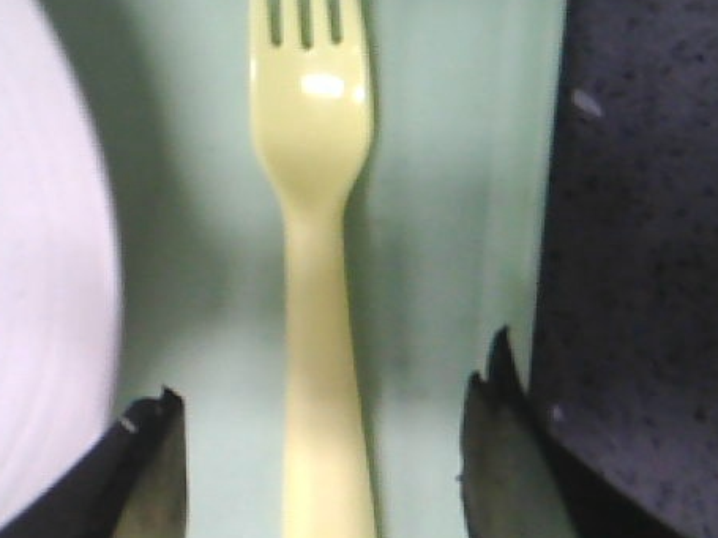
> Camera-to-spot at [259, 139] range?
About 161 millimeters
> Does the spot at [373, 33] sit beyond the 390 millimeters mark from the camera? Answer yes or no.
No
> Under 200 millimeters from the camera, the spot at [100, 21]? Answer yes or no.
Yes
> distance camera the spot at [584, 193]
About 169 millimeters
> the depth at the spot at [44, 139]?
About 150 millimeters
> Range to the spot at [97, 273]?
About 147 millimeters
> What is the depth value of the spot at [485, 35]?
About 160 millimeters
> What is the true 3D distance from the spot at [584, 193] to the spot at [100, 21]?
About 109 millimeters
